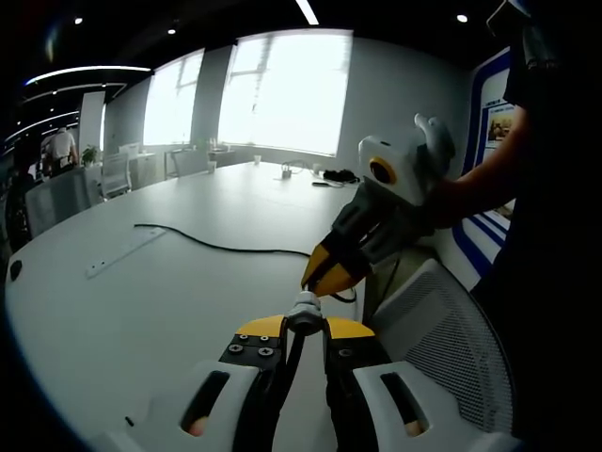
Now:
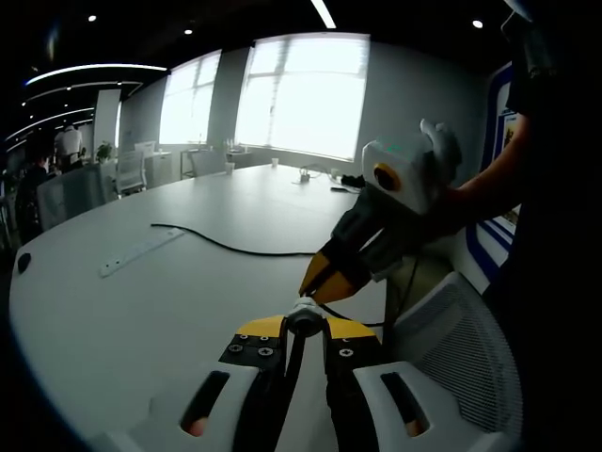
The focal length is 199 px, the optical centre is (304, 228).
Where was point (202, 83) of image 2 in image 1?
[185, 82]
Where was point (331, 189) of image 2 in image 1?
[313, 184]
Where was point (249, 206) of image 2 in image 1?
[231, 204]
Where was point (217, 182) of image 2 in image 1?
[200, 181]
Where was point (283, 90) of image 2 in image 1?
[265, 88]
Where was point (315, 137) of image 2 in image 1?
[298, 134]
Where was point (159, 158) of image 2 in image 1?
[143, 160]
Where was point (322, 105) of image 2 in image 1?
[304, 102]
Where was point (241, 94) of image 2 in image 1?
[223, 93]
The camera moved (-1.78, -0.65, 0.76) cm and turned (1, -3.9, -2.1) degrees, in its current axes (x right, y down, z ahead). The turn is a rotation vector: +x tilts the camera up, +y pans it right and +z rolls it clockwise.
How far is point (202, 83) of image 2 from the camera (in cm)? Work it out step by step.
In image 1: (185, 82)
Lens distortion: too large to triangulate
Depth ≈ 270.1 cm
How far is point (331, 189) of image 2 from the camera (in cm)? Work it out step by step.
In image 1: (313, 184)
Lens distortion: small
Corrected for the turn = (313, 184) rotated by (-1, 3.9, 2.1) degrees = (328, 188)
Disparity in x = 328 - 331 = -3 px, too small to triangulate
Depth ≈ 131.4 cm
